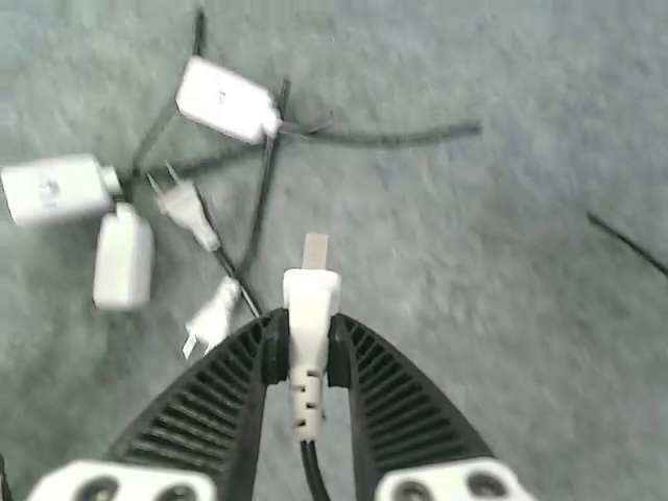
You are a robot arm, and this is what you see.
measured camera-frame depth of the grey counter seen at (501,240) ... 30 centimeters
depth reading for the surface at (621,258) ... 30 centimeters
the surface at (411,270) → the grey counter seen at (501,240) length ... 6 centimeters
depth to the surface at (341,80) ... 29 centimeters
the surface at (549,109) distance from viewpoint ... 30 centimeters
